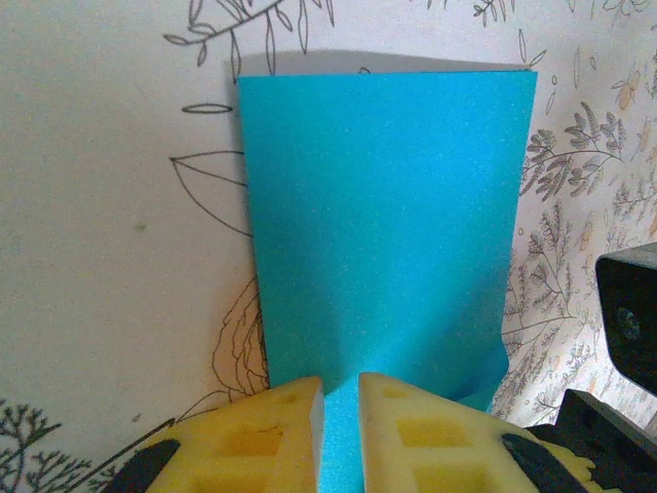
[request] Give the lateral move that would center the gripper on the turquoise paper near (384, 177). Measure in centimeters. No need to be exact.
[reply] 1 right
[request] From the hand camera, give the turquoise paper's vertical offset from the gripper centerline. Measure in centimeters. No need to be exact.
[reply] 5 up
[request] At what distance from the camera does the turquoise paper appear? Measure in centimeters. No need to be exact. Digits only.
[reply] 9
